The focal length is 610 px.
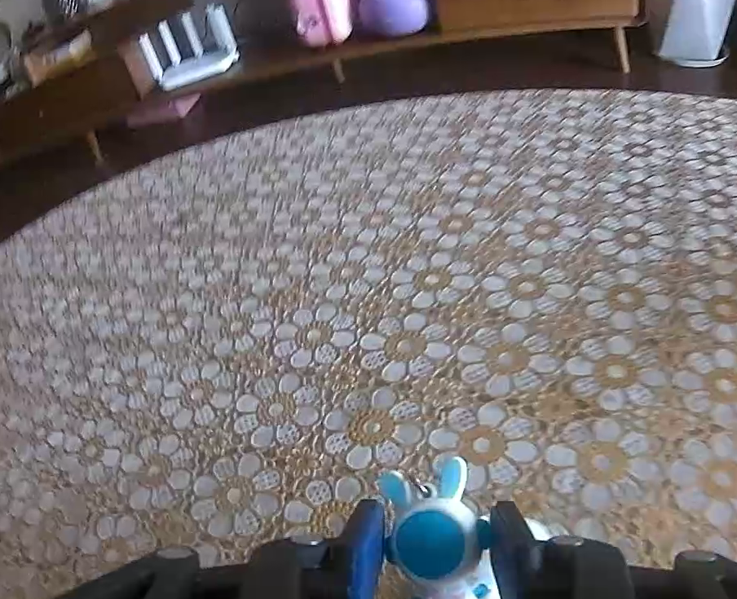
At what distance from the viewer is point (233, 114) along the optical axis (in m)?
1.688

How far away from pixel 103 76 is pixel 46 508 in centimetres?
157.4

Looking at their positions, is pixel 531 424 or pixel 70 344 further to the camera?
pixel 70 344

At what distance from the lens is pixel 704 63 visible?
4.460 feet

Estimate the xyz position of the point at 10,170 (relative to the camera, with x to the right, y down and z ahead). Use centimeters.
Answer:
(-140.1, -53.5, 204.1)

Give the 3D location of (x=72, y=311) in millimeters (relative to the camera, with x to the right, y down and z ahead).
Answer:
(-202, 3, 381)

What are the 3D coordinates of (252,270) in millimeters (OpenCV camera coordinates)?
(-69, -18, 355)

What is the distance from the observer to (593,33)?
1507 mm

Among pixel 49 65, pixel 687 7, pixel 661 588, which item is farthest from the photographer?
pixel 49 65

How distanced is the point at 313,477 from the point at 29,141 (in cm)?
188.0

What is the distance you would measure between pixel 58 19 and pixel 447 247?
5.815 feet

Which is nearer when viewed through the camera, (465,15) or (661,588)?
(661,588)

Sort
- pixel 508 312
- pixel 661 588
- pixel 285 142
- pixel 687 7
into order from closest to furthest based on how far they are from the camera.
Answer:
pixel 661 588 < pixel 508 312 < pixel 285 142 < pixel 687 7

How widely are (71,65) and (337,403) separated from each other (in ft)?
5.545

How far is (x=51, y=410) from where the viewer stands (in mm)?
317

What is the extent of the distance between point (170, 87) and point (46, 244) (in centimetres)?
129.4

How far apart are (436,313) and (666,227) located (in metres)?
0.136

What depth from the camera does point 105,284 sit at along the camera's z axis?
1.283ft

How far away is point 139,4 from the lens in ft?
4.865

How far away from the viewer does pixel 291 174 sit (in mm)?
423

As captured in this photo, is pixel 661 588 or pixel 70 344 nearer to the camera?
pixel 661 588

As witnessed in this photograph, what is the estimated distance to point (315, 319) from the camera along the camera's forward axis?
31.2 centimetres

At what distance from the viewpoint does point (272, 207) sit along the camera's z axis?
40.0 cm
